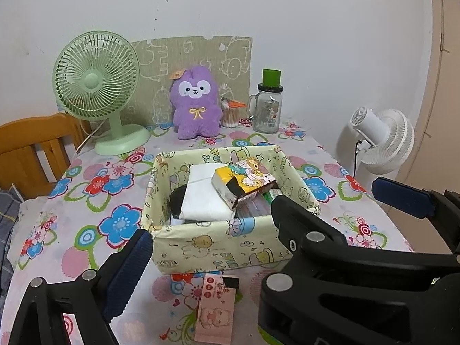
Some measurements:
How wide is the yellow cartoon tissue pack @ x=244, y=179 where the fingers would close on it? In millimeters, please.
51 millimeters.

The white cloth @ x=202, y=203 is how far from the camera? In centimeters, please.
26.7 centimeters.

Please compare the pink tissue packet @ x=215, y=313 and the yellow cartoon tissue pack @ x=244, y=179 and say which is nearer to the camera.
The pink tissue packet.

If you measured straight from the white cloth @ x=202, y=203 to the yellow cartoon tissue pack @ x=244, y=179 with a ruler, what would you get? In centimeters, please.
6.2 centimeters.

